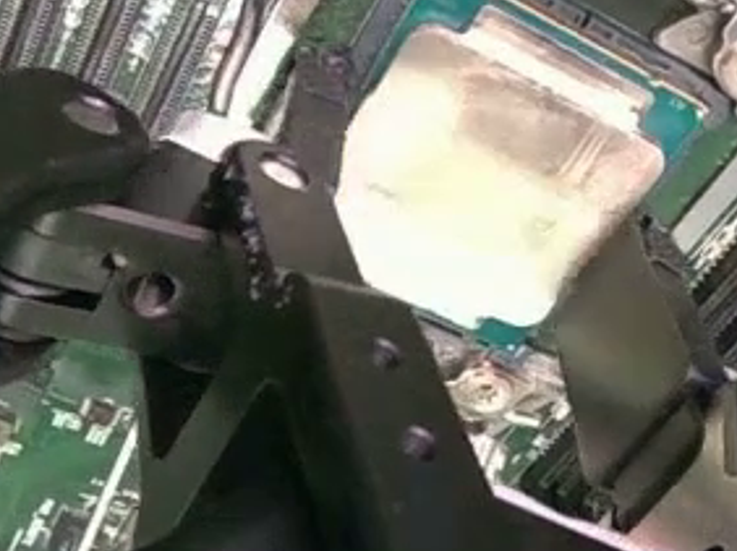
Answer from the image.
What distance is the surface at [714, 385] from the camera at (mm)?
About 122 mm.
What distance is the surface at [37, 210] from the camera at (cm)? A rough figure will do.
About 9 cm.
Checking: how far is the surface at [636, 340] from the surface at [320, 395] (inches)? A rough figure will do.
About 3 in.
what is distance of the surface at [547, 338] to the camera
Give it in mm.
About 172 mm.
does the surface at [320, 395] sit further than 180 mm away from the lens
No.
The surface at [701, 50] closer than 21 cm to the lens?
Yes.
